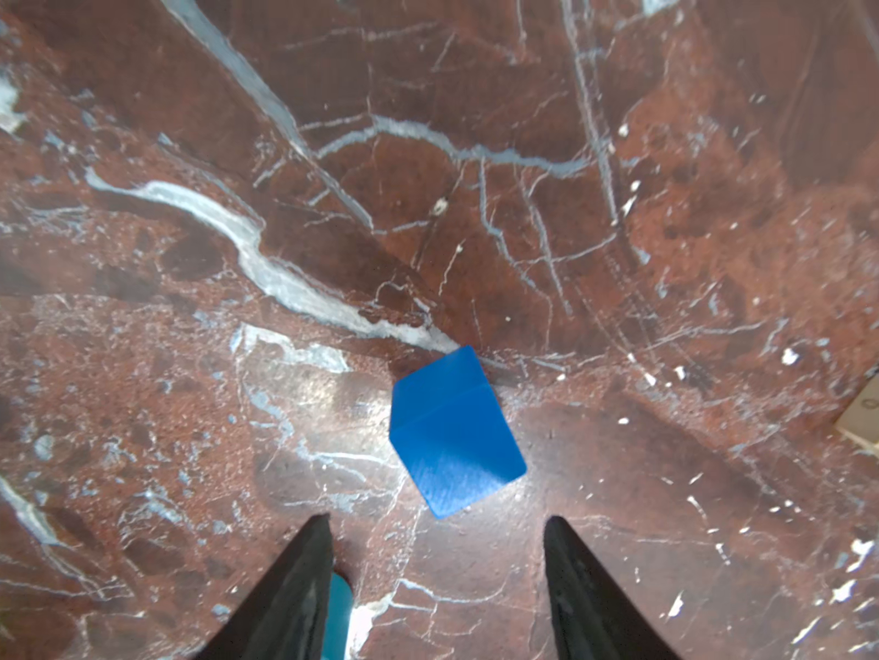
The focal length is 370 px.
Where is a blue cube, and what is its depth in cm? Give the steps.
Location: (449, 432)
Opposite edges: (400, 459), (500, 409)
Apparent size = √((500 − 400)² + (459 − 409)²) = 112 px
Real size ≈ 2.9 cm
Depth = focal length × real size / apparent size = 370 × 2.9 / 112 = 9.6 cm
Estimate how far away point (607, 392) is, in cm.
13.4
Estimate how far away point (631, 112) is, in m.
0.109
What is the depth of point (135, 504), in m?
0.129
